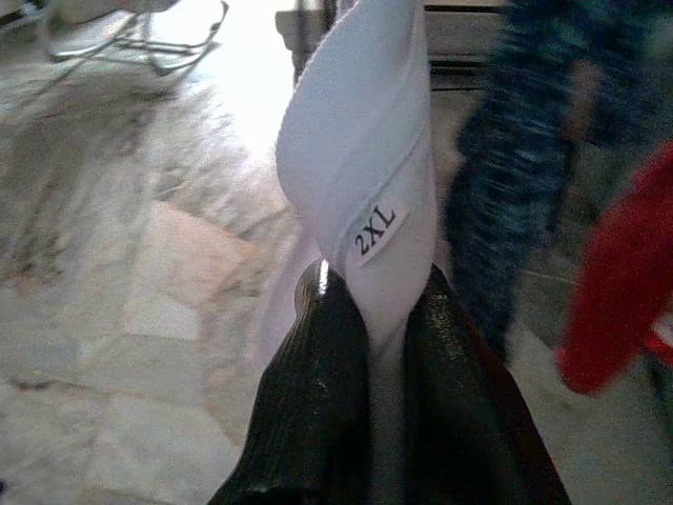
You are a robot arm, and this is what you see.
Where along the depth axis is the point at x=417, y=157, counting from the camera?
Roughly 61 mm

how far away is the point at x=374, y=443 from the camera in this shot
Roughly 64 mm

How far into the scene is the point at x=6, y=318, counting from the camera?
Roughly 846 mm

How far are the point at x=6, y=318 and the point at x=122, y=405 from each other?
Roughly 335 mm

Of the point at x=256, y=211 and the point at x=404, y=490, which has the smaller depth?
The point at x=404, y=490

